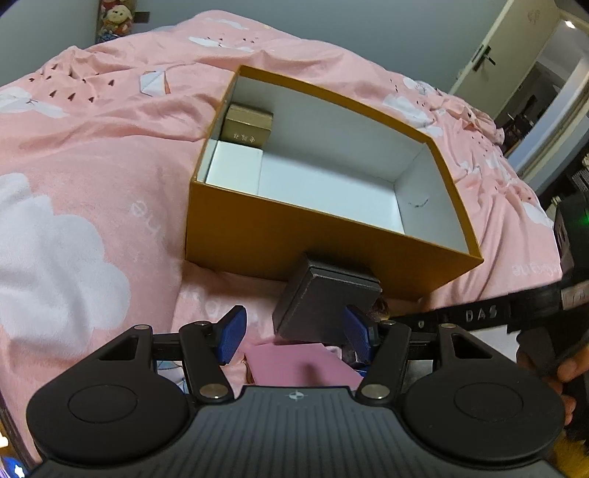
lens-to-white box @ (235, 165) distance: 30.7 centimetres
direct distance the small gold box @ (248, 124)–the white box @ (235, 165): 5.5 centimetres
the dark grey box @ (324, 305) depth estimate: 22.2 centimetres
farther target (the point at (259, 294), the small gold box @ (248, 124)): the small gold box @ (248, 124)
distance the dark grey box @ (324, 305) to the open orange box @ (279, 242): 6.3 centimetres
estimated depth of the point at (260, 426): 4.9 centimetres
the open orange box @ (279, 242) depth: 22.2 centimetres
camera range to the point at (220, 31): 63.9 centimetres
